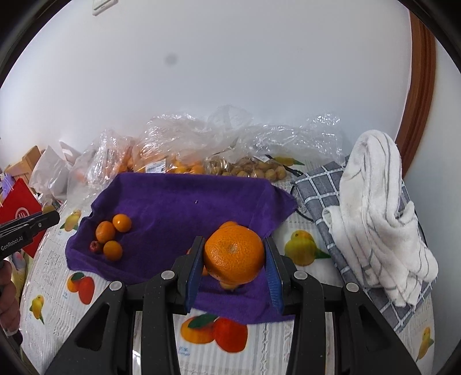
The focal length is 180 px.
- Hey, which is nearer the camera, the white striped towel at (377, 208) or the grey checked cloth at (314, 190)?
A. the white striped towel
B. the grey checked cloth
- A
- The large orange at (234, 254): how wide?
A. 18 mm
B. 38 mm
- B
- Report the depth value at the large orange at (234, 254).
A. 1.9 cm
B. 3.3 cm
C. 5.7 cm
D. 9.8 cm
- D
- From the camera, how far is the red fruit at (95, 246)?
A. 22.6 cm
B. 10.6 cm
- A
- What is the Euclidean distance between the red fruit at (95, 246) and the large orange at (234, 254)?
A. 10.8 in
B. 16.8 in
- A
